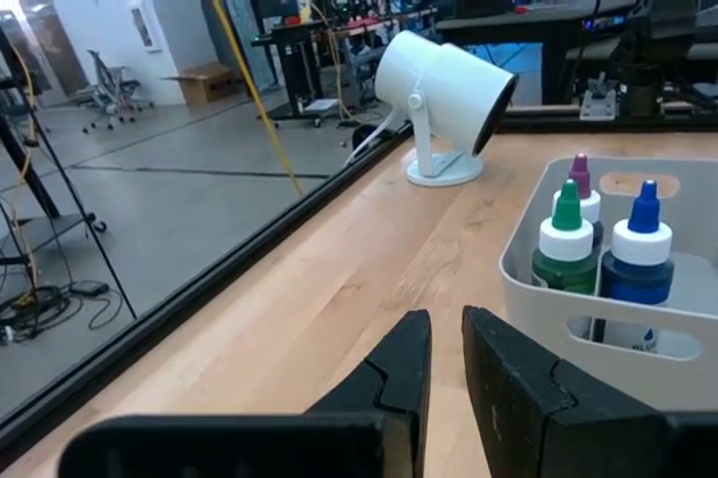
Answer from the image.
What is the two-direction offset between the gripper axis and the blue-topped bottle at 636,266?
right by 10.7 centimeters / down by 2.9 centimeters
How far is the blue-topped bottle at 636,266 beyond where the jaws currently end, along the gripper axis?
about 10.2 centimeters
